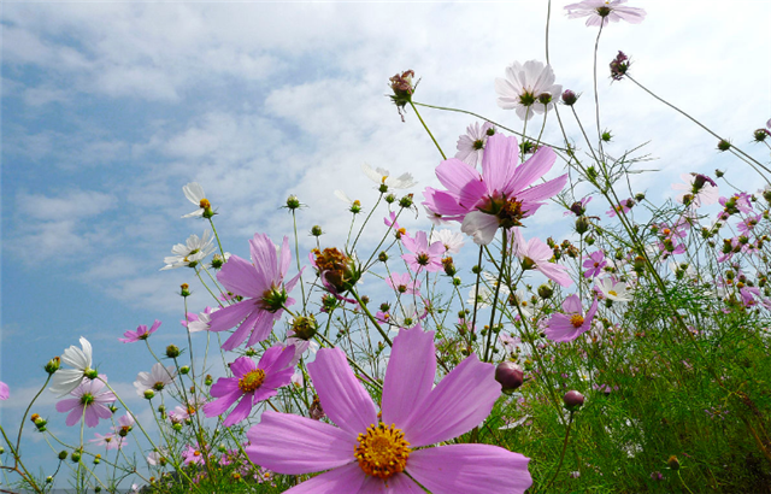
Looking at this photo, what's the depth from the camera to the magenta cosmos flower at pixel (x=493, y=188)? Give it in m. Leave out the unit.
0.251
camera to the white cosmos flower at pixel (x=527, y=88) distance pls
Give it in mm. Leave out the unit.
468
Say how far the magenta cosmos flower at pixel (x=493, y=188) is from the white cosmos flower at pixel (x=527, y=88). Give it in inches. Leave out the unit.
10.0
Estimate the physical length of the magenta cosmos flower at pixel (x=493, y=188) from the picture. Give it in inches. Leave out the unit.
2.5
